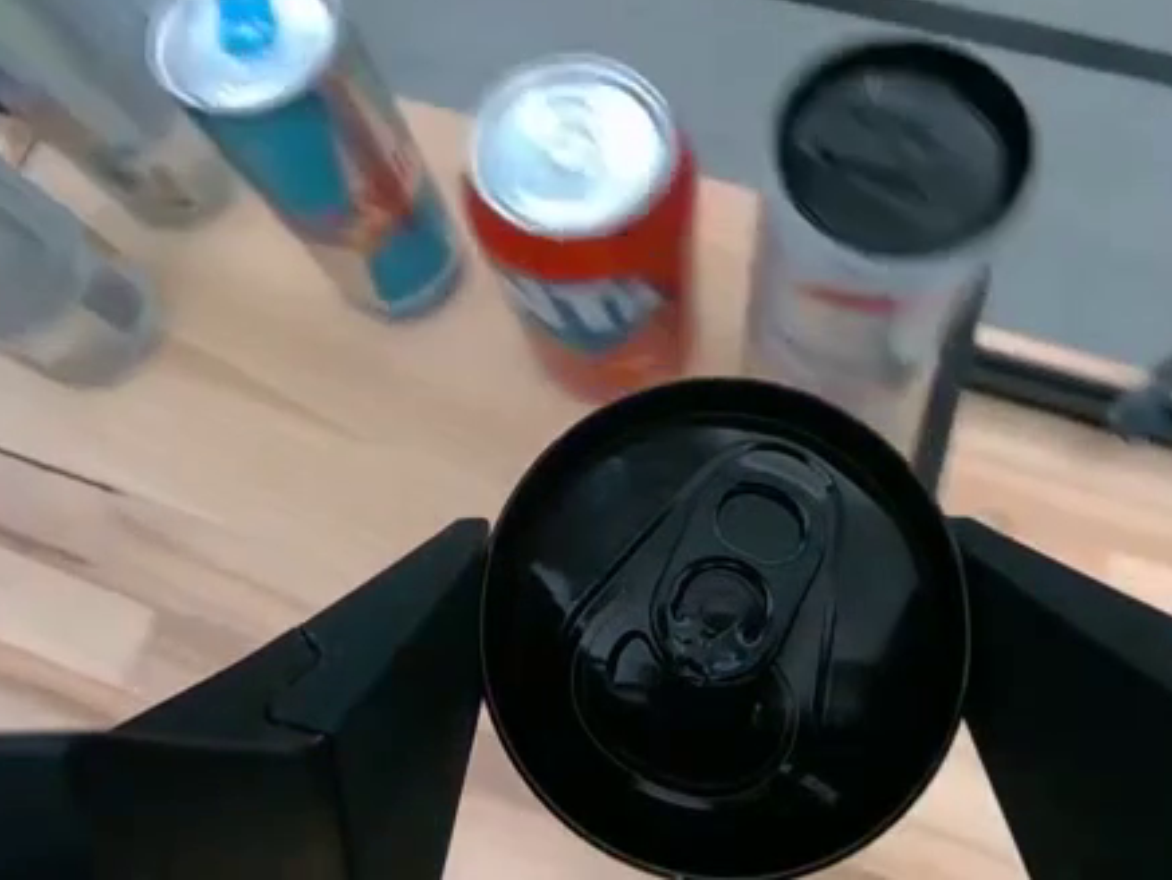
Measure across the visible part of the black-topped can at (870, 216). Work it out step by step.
Physical size ~ 4.8 cm
Endpoints: (779, 177), (986, 266)
Apparent size = sqrt((986 - 779)**2 + (266 - 177)**2) = 225 px
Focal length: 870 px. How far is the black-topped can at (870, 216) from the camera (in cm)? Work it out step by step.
Depth = focal length * physical size / apparent size = 870 * 4.8 / 225 = 18.6 cm
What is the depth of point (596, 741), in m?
0.09
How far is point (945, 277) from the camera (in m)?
0.18
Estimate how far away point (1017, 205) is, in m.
0.18
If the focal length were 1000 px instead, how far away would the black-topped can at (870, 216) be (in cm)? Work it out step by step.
Depth = focal length * physical size / apparent size = 1000 * 4.8 / 225 = 21.3 cm
